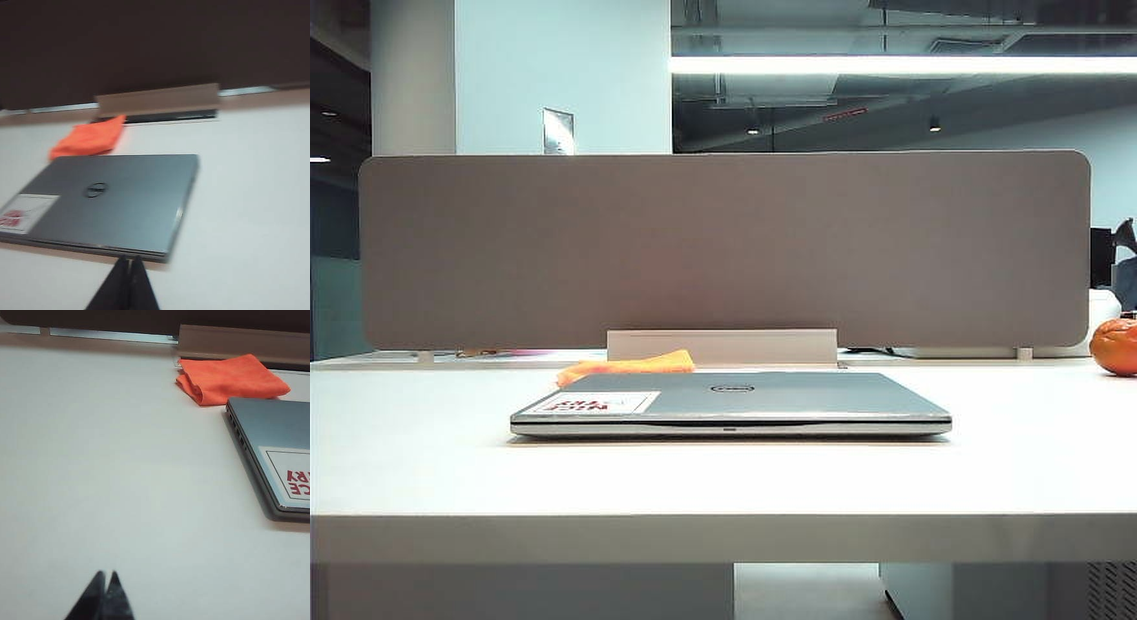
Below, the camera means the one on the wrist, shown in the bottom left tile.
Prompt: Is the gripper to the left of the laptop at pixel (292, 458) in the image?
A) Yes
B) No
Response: A)

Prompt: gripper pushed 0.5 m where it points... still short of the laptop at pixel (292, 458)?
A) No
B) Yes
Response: A)

